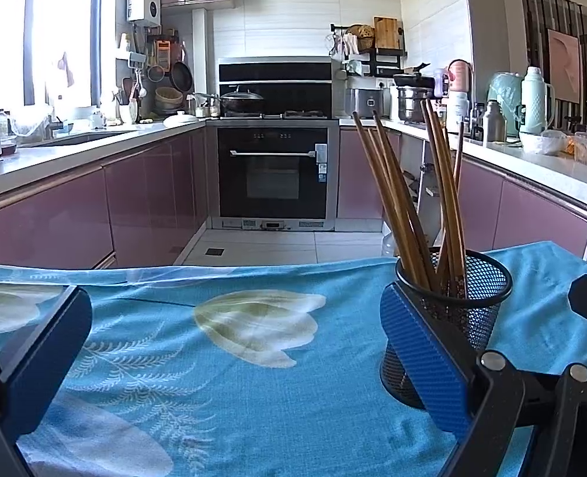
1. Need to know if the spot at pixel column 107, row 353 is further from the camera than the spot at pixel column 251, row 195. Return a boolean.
False
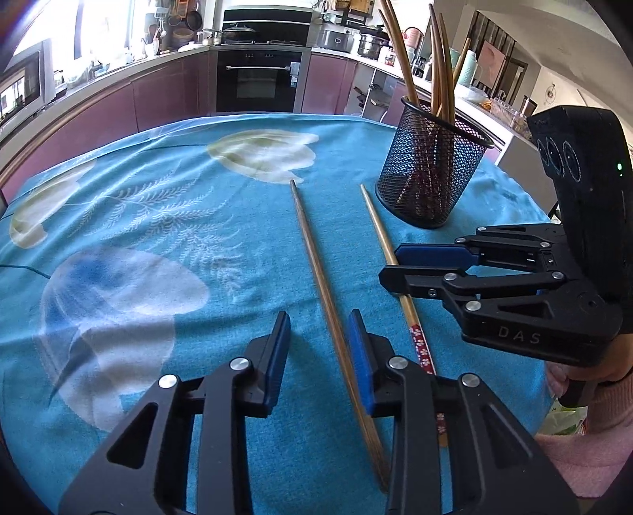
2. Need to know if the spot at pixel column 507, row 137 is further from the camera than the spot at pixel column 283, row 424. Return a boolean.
True
